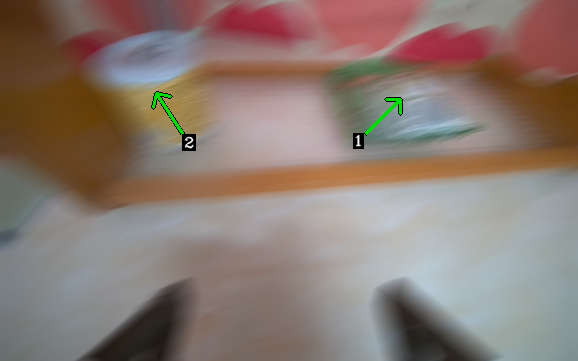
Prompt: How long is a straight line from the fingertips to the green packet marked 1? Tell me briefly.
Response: approx 20.3 centimetres

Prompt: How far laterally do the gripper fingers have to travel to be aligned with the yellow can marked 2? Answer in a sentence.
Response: I'd say 9.8 centimetres left.

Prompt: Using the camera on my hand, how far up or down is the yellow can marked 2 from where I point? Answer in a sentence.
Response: That's 7.1 centimetres up, gripper frame.

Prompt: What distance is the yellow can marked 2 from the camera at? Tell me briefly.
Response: About 15.4 centimetres.

